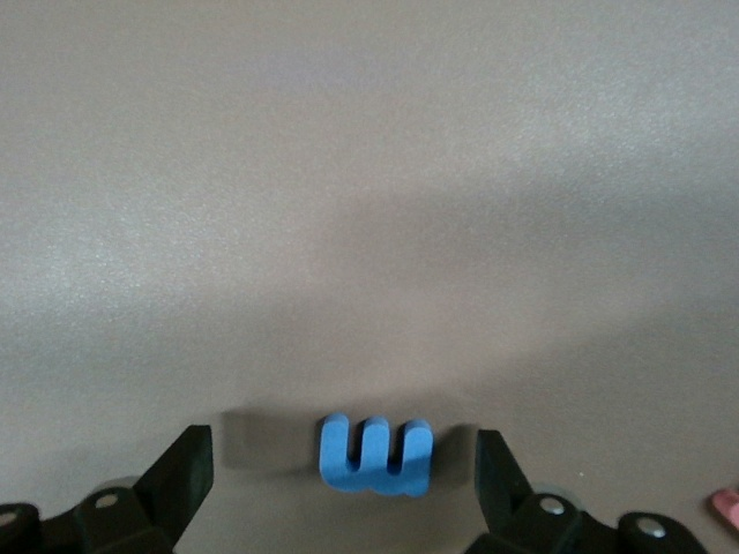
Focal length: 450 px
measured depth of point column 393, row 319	14.9cm
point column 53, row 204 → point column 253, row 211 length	6.6cm
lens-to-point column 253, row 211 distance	14.6cm
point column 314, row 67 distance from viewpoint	14.1cm
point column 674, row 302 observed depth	14.8cm
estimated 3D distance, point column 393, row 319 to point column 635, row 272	8.2cm
